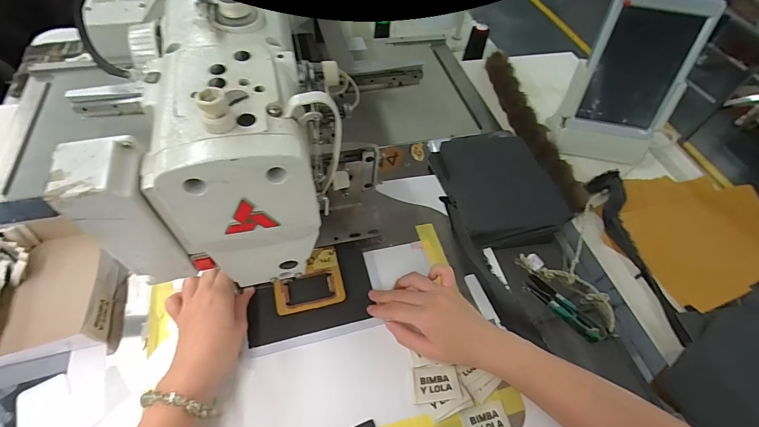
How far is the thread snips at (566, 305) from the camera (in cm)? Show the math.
Edge pixels: (528, 276), (606, 339)
Physical size ≈ 12.6 cm
Apparent size = √((606 - 528)² + (339 - 276)²) = 100 px
Focal length ≈ 360 px
Distance from the camera = focal length · physical size / apparent size = 360 · 12.6 / 100 = 45.4 cm
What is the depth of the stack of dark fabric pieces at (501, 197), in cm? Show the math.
Edge pixels: (474, 135), (533, 240)
Physical size ≈ 17.9 cm
Apparent size = √((533 - 474)² + (240 - 135)²) = 120 px
Distance from the camera = focal length · physical size / apparent size = 360 · 17.9 / 120 = 53.7 cm
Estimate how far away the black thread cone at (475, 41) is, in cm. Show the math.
Edge pixels: (481, 23), (471, 60)
Physical size ≈ 9.4 cm
Apparent size = √((481 - 471)² + (60 - 23)²) = 38 px
Distance from the camera = focal length · physical size / apparent size = 360 · 9.4 / 38 = 89.1 cm
